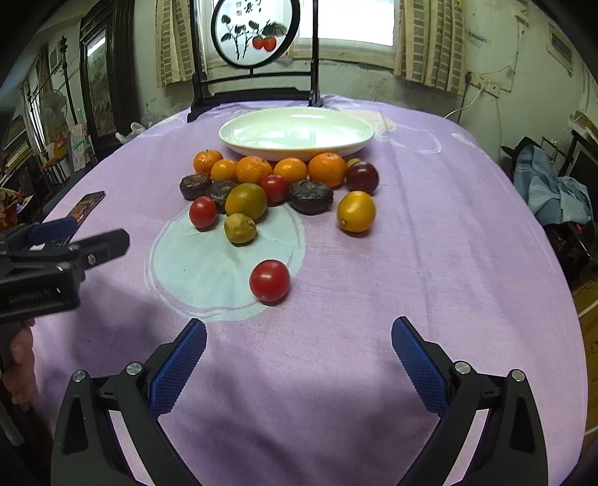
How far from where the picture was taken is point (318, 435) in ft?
0.342

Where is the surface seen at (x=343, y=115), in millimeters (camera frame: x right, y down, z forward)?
(87, -279, 394)

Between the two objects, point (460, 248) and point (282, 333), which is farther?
point (460, 248)

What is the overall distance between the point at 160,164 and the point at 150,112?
145.6 cm

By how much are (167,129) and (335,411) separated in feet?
2.196

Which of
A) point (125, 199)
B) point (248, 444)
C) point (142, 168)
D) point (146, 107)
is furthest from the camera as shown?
point (146, 107)

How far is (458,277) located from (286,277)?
154 mm

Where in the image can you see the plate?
(239,140)

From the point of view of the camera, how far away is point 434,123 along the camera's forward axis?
0.454 meters

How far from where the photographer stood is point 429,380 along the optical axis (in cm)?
6.6

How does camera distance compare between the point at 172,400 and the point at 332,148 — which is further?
the point at 332,148

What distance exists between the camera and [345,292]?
0.561ft

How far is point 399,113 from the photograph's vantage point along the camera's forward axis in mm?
481

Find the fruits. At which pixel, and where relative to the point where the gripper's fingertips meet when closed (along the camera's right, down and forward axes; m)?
(277, 187), offset (-0.025, -0.105, 0.099)

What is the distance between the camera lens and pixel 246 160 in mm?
241

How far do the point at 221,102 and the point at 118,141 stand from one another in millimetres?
1039

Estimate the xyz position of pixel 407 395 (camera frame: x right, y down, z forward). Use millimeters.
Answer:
(69, 90, 116)

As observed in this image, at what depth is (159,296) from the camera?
16.6 centimetres

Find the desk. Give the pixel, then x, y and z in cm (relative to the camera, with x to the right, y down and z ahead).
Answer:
(430,243), at (12.8, -1.1, 20.1)

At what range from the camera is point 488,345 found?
0.418ft
